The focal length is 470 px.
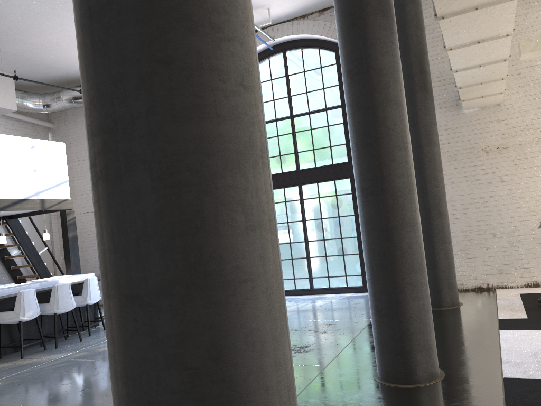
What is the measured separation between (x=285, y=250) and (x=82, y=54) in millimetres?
8491

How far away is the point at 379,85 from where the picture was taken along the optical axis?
399 centimetres

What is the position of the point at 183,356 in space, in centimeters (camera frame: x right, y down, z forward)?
(-21, 36, 114)

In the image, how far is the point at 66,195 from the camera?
29.3 ft

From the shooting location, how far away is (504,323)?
549 centimetres

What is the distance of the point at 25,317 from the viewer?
6667 millimetres

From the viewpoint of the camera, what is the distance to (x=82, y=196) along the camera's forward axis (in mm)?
11565

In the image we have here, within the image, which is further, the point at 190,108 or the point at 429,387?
the point at 429,387

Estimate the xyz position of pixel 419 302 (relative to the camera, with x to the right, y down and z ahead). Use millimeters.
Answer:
(1258, 778, 3947)

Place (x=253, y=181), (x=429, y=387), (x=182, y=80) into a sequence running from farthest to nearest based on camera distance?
(x=429, y=387)
(x=253, y=181)
(x=182, y=80)

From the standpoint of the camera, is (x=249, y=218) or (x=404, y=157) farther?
(x=404, y=157)

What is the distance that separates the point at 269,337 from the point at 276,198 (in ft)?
27.8

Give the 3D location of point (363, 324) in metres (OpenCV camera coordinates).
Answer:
(1.25, 1.53, 6.27)

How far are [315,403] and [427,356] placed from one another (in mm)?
1024

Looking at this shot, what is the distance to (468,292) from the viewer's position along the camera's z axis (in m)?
7.74

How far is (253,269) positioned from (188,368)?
29 centimetres

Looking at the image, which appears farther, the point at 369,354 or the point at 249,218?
the point at 369,354

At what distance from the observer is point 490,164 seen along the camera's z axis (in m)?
7.70

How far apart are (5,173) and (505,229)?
8.32 m

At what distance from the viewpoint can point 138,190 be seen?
1.16 m

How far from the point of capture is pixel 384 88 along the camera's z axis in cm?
399

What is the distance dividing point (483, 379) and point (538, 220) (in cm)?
452

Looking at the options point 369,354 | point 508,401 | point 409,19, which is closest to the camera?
point 508,401
